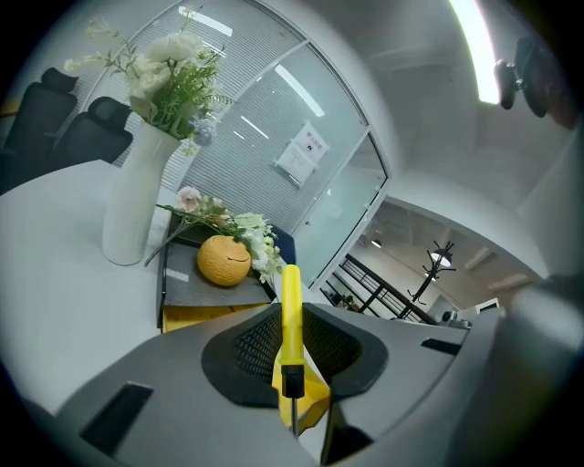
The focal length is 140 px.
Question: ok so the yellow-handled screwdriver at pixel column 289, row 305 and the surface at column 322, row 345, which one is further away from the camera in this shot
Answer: yellow-handled screwdriver at pixel column 289, row 305

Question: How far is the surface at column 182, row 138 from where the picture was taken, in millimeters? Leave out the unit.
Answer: 146

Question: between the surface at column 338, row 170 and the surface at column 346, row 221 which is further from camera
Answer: surface at column 346, row 221

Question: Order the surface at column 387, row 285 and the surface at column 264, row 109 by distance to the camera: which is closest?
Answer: surface at column 264, row 109

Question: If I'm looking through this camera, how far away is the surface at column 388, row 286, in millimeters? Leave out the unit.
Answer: 1533

